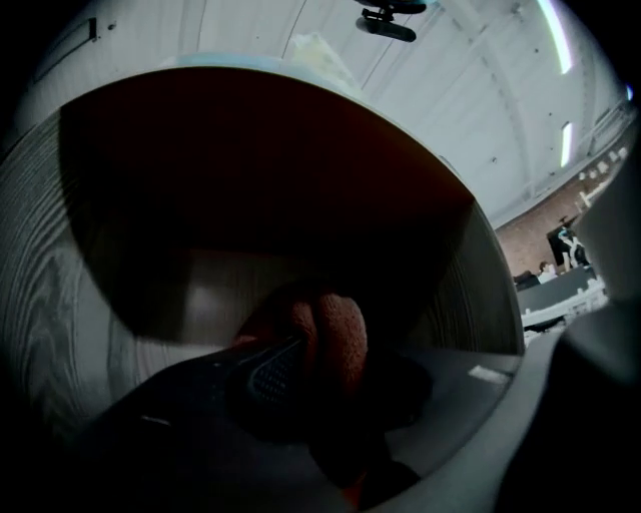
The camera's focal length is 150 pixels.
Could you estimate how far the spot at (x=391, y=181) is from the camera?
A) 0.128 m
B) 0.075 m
B
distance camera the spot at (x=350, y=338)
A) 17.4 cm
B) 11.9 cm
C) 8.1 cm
C
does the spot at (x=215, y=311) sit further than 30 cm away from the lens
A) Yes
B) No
B
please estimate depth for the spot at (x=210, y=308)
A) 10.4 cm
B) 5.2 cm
A
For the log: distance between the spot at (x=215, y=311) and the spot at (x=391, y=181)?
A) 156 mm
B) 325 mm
A
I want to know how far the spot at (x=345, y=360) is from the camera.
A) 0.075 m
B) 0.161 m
A
